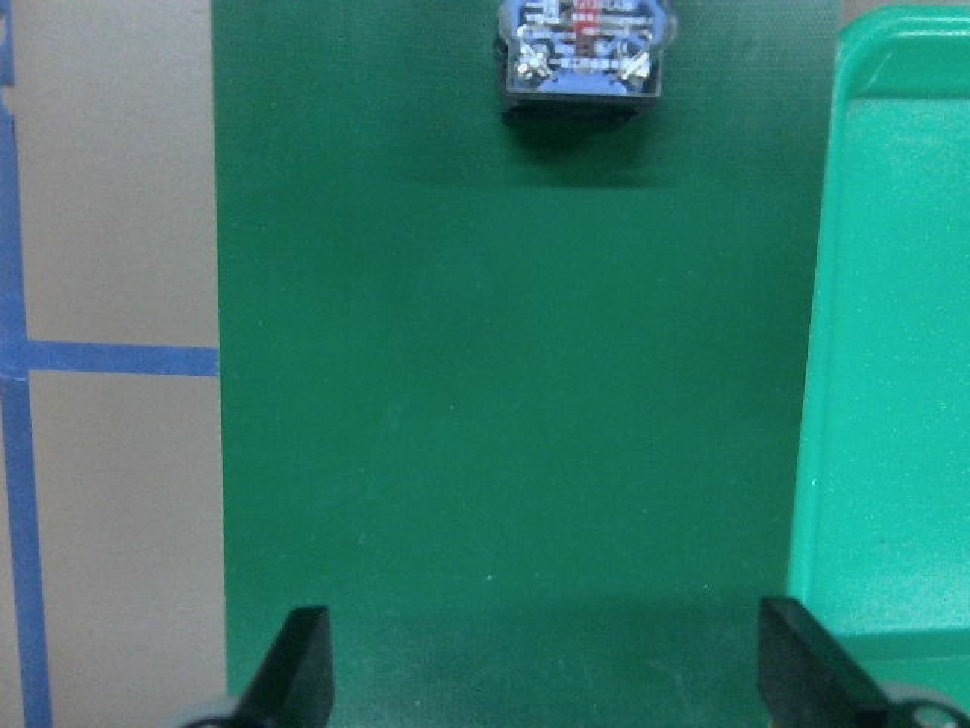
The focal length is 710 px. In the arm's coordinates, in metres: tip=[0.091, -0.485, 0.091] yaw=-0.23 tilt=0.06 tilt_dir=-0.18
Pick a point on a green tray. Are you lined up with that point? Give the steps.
Green tray: at (881, 554)
Going straight down, the gripper lands at: (525, 568)
Gap right in the image ≈ 0.142 m
Gap up in the image ≈ -0.027 m
Image right, in the arm's axes = (cos(yaw), sin(yaw)) = (cos(-0.23), sin(-0.23)) = (0.974, -0.228)
Image up, in the arm's axes = (-sin(yaw), cos(yaw)) = (0.228, 0.974)
Move = gap right × image right + gap up × image up = 0.142 × (0.974, -0.228) + (-0.027) × (0.228, 0.974) = (0.132, -0.059) m
New position = tip + move = (0.091, -0.485) + (0.132, -0.059) = (0.223, -0.544) m
Length of the move = √(0.132² + (-0.059)²) = 0.145 m
Lined up (within 0.02 m)? 0.145 ≥ 0.02, so no
